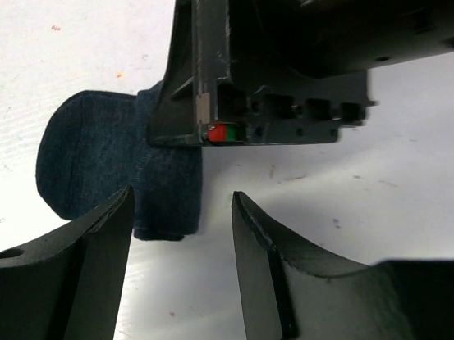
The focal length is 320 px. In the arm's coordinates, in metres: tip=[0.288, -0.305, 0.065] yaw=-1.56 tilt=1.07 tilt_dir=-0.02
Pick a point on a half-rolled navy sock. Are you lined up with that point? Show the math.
Half-rolled navy sock: at (95, 152)
Where the gripper would land if lowered vertically: (182, 200)
Gap right in the image: about -0.054 m
Gap up in the image: about 0.030 m
Image right, in the arm's axes = (cos(yaw), sin(yaw)) = (cos(-1.56), sin(-1.56)) = (0.011, -1.000)
Image up, in the arm's axes = (-sin(yaw), cos(yaw)) = (1.000, 0.011)
Move = gap right * image right + gap up * image up = -0.054 * (0.011, -1.000) + 0.030 * (1.000, 0.011) = (0.029, 0.054) m
Target = tip + move = (0.288, -0.305) + (0.029, 0.054) = (0.317, -0.251) m
Distance to move = sqrt(0.029^2 + 0.054^2) = 0.061 m
Lined up (within 0.02 m)? 0.061 >= 0.02, so no
